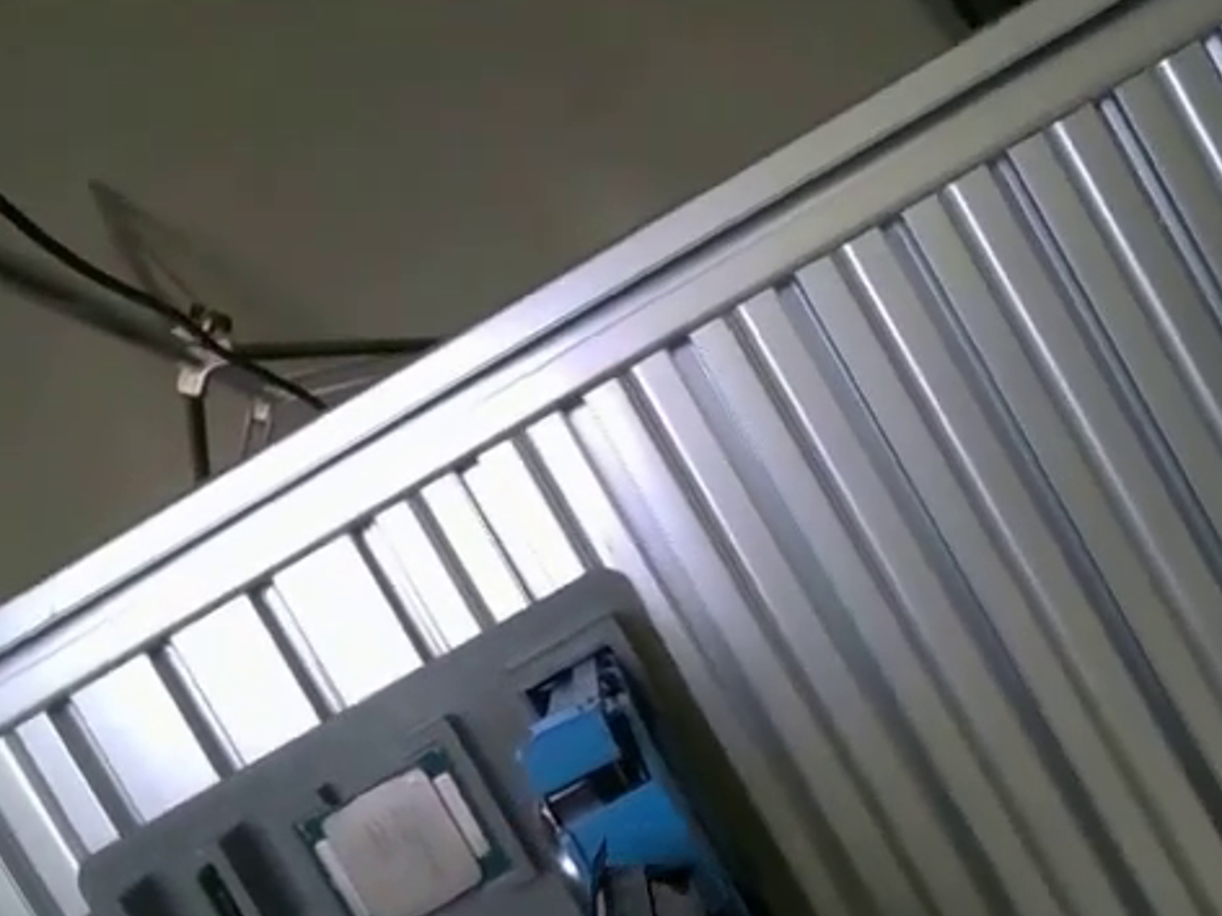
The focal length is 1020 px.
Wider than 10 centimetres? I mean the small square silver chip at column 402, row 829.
nope
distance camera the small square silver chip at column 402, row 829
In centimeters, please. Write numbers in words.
thirty-two centimetres
